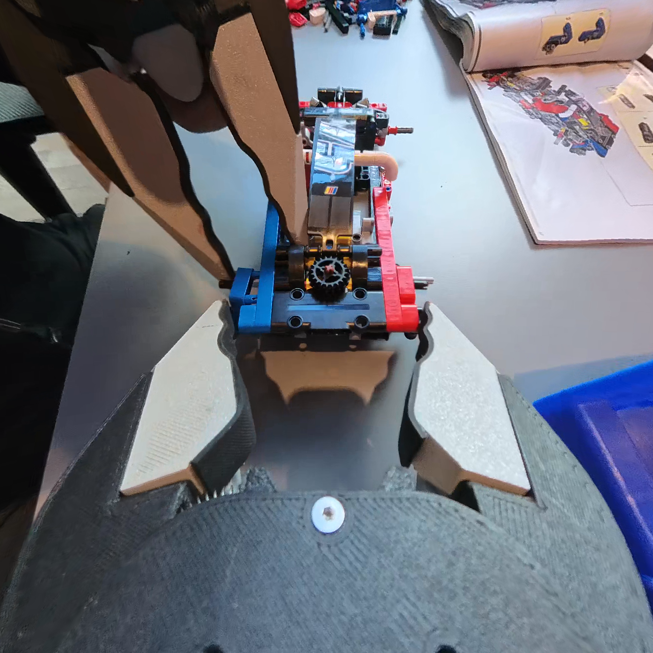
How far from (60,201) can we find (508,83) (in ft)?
2.06

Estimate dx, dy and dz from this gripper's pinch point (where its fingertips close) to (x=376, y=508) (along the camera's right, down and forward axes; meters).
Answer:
(0.010, 0.048, -0.102)

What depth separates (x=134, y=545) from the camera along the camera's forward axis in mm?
49

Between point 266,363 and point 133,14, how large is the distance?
6.18 inches

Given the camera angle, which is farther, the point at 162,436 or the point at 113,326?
the point at 113,326

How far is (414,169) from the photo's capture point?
24.8 cm

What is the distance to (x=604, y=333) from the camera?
17.9cm

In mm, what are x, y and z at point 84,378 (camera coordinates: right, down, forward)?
(-152, 33, 172)

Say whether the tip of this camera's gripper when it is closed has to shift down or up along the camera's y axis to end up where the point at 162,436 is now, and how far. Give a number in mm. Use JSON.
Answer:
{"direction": "down", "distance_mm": 41}

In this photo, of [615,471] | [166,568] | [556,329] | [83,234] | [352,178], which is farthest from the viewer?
[83,234]

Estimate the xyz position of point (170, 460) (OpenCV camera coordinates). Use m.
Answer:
(-0.035, 0.030, 0.062)

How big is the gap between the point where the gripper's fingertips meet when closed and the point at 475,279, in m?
0.12

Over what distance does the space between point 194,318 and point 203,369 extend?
116 millimetres

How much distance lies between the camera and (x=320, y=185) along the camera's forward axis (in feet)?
0.48

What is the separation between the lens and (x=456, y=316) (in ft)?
0.61

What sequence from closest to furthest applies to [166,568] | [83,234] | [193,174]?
[166,568] → [193,174] → [83,234]

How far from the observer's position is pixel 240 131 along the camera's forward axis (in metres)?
0.12

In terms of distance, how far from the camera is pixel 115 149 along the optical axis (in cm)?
11.1

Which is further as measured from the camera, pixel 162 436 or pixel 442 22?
pixel 442 22

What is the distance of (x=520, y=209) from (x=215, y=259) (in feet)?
0.79

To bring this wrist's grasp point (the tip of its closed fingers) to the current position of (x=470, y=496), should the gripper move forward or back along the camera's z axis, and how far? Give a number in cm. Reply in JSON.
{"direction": "back", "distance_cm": 9.5}

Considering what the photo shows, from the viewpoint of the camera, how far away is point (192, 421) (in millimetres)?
71

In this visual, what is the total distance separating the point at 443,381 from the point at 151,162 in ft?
0.47

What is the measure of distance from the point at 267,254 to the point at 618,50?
452 millimetres

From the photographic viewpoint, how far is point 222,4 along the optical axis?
99 mm

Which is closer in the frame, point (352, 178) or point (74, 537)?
point (74, 537)

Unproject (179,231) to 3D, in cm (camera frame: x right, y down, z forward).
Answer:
(-7.0, -4.6, 13.1)
